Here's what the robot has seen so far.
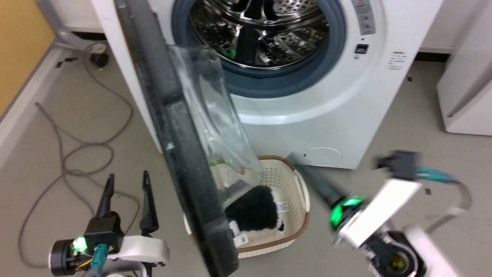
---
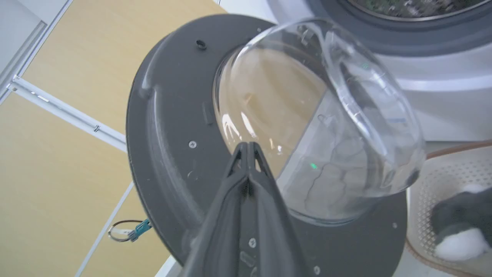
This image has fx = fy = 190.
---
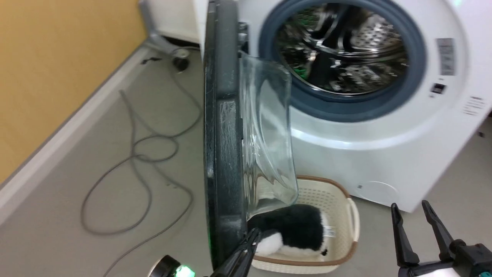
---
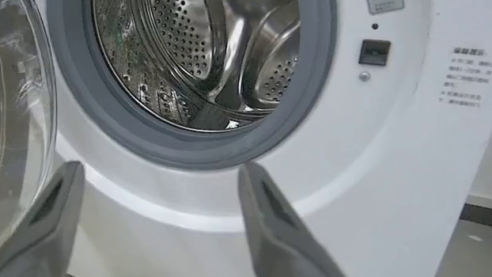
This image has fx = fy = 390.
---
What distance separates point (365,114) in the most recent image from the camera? 39.4 cm.
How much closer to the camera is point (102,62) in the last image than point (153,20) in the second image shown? 37.0 cm.
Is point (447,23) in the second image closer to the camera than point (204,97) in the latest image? Yes.
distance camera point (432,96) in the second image 37.3 cm.
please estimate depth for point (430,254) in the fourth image 41.9 cm.
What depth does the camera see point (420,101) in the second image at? 40.3 cm.
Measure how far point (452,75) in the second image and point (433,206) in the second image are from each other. 27.1 cm.
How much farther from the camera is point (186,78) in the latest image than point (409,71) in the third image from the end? 46.7 cm.
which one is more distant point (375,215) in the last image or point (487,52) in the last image Point (375,215) in the last image.
